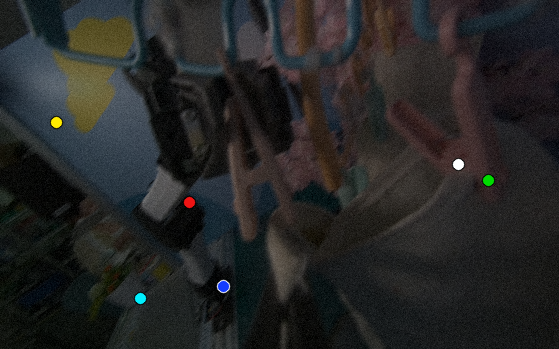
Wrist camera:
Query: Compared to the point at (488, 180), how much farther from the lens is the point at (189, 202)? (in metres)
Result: 0.398
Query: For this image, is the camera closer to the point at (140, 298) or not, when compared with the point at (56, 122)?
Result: nope
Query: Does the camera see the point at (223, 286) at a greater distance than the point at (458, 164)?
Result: yep
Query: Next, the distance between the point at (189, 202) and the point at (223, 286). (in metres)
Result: 0.353
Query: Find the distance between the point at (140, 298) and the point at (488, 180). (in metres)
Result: 1.255
